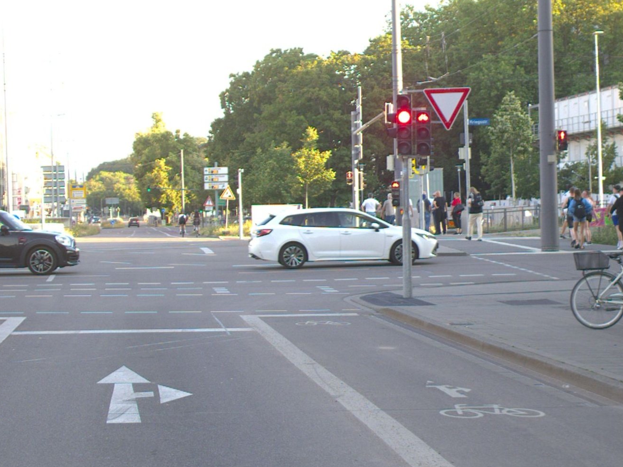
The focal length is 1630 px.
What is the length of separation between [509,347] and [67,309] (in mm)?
11227

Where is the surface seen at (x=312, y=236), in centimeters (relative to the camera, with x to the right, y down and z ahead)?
(3, 7, 3919)

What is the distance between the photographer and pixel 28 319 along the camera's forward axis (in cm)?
2449

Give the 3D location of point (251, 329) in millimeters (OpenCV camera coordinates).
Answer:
(-822, 1308, 22382)

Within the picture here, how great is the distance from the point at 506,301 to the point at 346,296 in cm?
382

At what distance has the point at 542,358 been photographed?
53.5 ft

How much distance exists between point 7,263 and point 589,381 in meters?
25.9

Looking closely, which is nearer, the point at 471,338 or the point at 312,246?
the point at 471,338

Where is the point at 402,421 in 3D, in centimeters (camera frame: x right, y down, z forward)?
(67, 139, 1208)

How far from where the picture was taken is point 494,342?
60.7ft

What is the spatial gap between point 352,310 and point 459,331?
631cm

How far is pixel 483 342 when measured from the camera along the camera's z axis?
750 inches

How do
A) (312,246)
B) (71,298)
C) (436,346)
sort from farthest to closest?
(312,246), (71,298), (436,346)

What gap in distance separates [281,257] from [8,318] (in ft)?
49.1

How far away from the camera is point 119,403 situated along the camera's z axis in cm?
1336

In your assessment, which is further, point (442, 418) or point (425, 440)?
point (442, 418)

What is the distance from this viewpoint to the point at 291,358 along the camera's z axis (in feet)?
58.2

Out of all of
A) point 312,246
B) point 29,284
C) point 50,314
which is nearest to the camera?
point 50,314

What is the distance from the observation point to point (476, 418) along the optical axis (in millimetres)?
12287

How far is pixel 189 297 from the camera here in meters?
30.0

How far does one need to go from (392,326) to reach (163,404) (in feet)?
31.7

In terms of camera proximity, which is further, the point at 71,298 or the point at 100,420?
the point at 71,298

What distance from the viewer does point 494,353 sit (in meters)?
18.2
